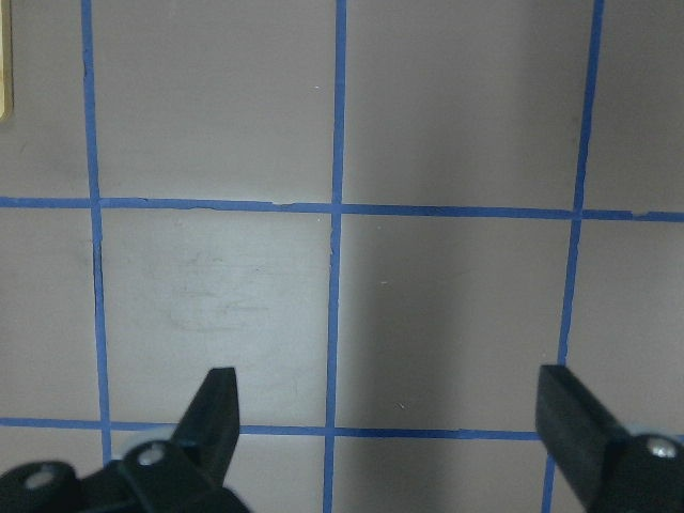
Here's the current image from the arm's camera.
Q1. Pixel column 34, row 426 — depth? (Unit: cm) Reply in plain English.
A1. I'd estimate 52.9 cm.

Q2. At what distance from the camera does pixel column 184, row 148 appear? (Unit: cm) Reply in plain English.
A2. Close to 48.5 cm.

Q3. Pixel column 53, row 165: more than 70 cm from the lens or not?
A3. no

Q4. Could you estimate how far pixel column 216, row 220 is from the camera? (Unit: cm) Reply in plain English.
A4. Somewhere near 49.6 cm.

Q5. Can you tell how far pixel column 271, row 164 is from the camera? (Unit: cm) Reply in plain English.
A5. That's 48.7 cm.

Q6. Could you estimate how far pixel column 185, row 337 is from the camera? (Unit: cm) Reply in plain English.
A6. It's about 51.4 cm away.

